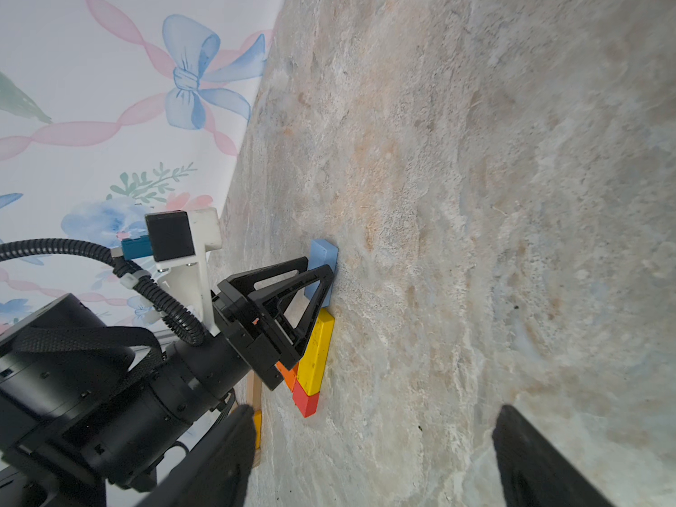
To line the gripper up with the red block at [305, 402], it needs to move 0.084 meters to the left.
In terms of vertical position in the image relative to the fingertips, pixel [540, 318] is further up.
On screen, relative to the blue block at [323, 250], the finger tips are lower.
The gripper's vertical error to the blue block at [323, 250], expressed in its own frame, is 0.049 meters down.
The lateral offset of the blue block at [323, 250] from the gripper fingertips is 0.057 meters to the left.
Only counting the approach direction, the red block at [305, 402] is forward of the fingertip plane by 0.171 meters.
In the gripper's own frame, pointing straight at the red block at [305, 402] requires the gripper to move down.
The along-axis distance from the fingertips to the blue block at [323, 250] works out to 0.209 meters.
